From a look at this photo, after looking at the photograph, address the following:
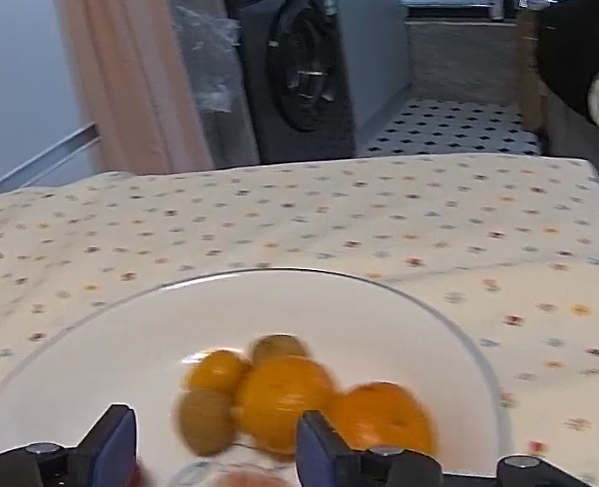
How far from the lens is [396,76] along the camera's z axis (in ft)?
8.33

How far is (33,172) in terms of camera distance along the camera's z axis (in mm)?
1095

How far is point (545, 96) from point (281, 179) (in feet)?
2.72

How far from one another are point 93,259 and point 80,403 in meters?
0.16

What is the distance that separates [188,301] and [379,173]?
0.22 meters

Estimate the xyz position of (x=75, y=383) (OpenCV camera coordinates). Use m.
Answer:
(-0.099, 0.062, 0.261)

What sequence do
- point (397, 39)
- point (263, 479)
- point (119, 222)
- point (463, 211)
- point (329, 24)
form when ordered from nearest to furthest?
1. point (263, 479)
2. point (463, 211)
3. point (119, 222)
4. point (329, 24)
5. point (397, 39)

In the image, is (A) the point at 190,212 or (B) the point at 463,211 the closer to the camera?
(B) the point at 463,211

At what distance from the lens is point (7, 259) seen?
1.399 feet

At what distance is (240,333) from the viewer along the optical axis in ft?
0.93

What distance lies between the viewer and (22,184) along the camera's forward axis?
1.08 meters

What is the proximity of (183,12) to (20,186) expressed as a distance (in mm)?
591

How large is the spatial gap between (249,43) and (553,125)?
0.86 m

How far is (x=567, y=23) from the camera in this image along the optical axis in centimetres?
96.4

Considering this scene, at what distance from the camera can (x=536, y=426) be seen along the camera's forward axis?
230 mm

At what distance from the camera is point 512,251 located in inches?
13.56

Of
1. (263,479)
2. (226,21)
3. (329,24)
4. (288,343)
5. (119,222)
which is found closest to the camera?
(263,479)

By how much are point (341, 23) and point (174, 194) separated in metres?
1.76

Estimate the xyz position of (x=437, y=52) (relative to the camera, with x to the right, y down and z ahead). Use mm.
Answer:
(614, -824, 2600)

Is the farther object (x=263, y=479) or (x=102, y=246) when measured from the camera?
(x=102, y=246)

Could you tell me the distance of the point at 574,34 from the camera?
0.96 meters

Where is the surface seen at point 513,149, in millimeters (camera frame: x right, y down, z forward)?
(773, -338, 2149)

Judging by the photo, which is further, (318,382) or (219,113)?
(219,113)
